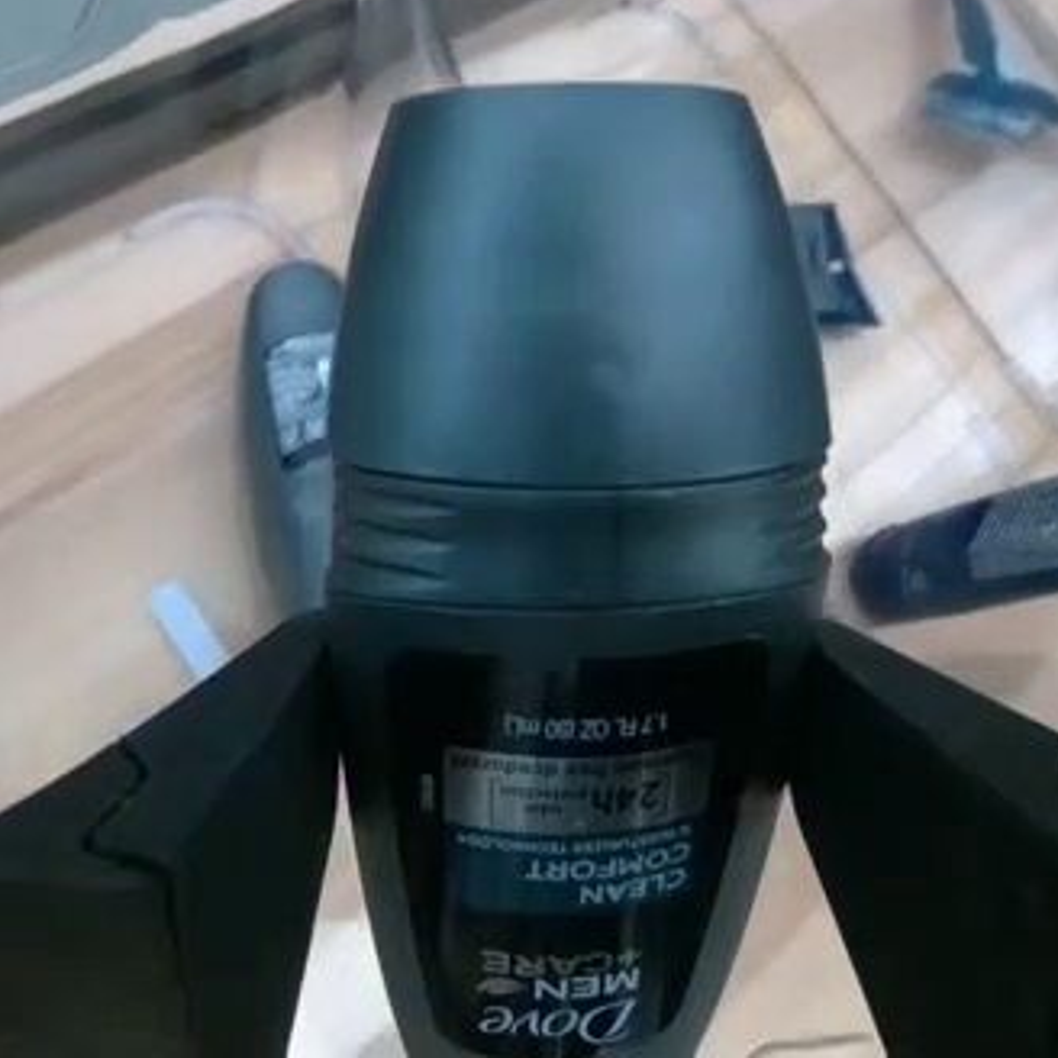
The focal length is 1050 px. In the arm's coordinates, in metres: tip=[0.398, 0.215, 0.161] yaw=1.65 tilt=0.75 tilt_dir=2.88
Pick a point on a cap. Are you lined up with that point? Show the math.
Cap: pixel (582, 253)
Where the gripper would land, going straight down: (566, 669)
Gap right in the picture: about -0.013 m
Gap up in the picture: about 0.024 m
Picture right, in the arm's axes = (cos(yaw), sin(yaw)) = (cos(1.65), sin(1.65)) = (-0.079, 0.997)
Picture up, in the arm's axes = (-sin(yaw), cos(yaw)) = (-0.997, -0.079)
Move = gap right * picture right + gap up * picture up = -0.013 * (-0.079, 0.997) + 0.024 * (-0.997, -0.079) = (-0.023, -0.015) m
Goal = tip + move = (0.398, 0.215) + (-0.023, -0.015) = (0.375, 0.200) m
Length of the move = sqrt((-0.023)^2 + (-0.015)^2) = 0.027 m
Lined up (within 0.02 m)? 0.027 >= 0.02, so no
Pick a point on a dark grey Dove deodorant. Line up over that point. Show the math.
Dark grey Dove deodorant: pixel (575, 508)
Where the gripper would land, going straight down: (566, 669)
Gap right in the picture: about -0.012 m
Gap up in the picture: about 0.006 m
Picture right, in the arm's axes = (cos(yaw), sin(yaw)) = (cos(1.65), sin(1.65)) = (-0.079, 0.997)
Picture up, in the arm's axes = (-sin(yaw), cos(yaw)) = (-0.997, -0.079)
Move = gap right * picture right + gap up * picture up = -0.012 * (-0.079, 0.997) + 0.006 * (-0.997, -0.079) = (-0.005, -0.012) m
Goal = tip + move = (0.398, 0.215) + (-0.005, -0.012) = (0.393, 0.203) m
Length of the move = sqrt((-0.005)^2 + (-0.012)^2) = 0.013 m
Already lined up (within 0.02 m)? 0.013 < 0.02, so yes
